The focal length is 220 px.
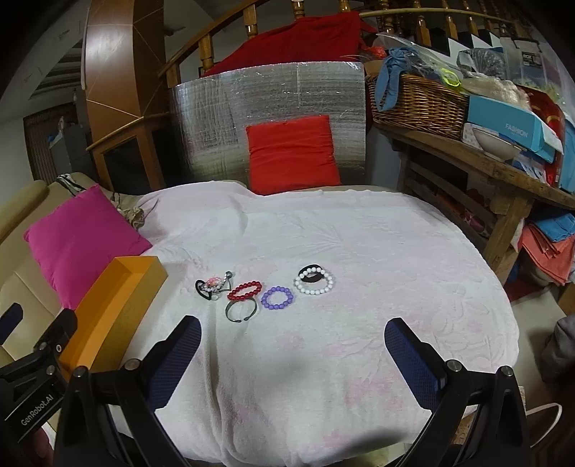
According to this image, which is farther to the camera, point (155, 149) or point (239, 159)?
point (239, 159)

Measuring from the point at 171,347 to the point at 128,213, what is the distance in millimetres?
822

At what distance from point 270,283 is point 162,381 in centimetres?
37.6

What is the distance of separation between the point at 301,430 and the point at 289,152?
97.2cm

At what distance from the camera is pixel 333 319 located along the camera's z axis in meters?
0.355

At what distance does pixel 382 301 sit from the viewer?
37.1cm

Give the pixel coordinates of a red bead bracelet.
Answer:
(244, 290)

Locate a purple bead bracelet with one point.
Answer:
(277, 297)

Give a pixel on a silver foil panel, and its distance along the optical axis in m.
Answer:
(266, 104), 0.898 m

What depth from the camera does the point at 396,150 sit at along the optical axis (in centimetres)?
103.6

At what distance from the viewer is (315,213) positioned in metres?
0.659

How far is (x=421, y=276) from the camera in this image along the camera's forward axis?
40.5cm

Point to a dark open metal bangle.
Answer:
(240, 311)

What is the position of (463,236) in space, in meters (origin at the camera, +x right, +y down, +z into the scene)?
(0.501, -0.047, 0.500)

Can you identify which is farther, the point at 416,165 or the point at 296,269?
the point at 416,165

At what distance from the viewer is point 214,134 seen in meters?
0.988

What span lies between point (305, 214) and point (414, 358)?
606 millimetres

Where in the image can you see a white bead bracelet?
[314, 282]

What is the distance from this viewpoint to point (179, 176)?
107.6cm

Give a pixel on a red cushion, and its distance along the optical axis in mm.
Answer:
(293,155), 913 mm

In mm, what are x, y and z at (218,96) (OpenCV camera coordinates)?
(-358, -773, 847)

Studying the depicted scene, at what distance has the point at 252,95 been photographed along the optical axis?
2.820 feet
